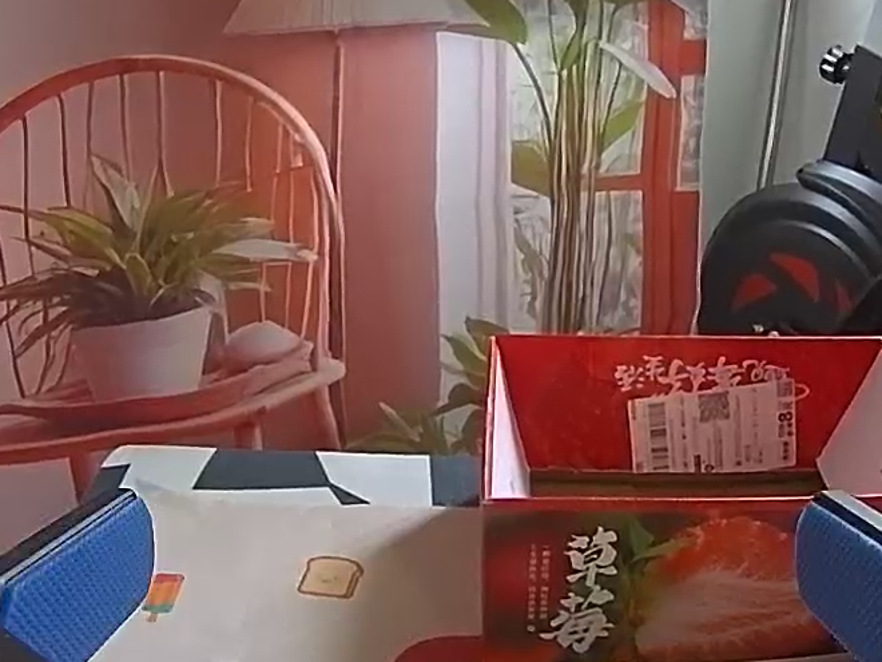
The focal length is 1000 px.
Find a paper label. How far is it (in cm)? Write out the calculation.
Location: (723, 431)
Endpoints: (630, 439), (794, 423)
Apparent size = √((794 - 630)² + (439 - 423)²) = 165 px
Physical size ≈ 13.0 cm
Distance from the camera = focal length × physical size / apparent size = 1000 × 13.0 / 165 = 78.8 cm
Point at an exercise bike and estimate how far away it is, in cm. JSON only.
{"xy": [849, 249], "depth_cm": 137.1}
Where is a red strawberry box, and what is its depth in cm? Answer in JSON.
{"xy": [648, 472], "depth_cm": 76.4}
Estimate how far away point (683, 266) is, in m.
1.289
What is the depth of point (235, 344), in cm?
99.9
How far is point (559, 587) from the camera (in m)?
0.548
